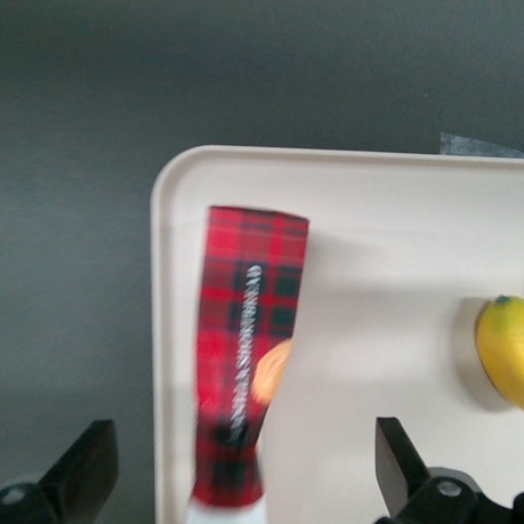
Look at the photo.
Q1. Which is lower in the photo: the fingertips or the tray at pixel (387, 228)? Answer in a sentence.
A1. In the photo, the fingertips appear lower than the tray at pixel (387, 228).

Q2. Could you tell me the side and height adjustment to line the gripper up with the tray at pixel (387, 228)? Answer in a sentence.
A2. To line the gripper up with the tray at pixel (387, 228), it should move 3 in right and 3 in up.

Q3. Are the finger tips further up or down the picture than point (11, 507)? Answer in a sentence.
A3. The finger tips are further up in the picture.

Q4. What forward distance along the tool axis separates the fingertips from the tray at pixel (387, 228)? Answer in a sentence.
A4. Depth-wise, along the approach, the tray at pixel (387, 228) lies in front of the fingers by 5 in.

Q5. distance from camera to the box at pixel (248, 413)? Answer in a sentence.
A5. From the lens, the box at pixel (248, 413) is about 7 in away.

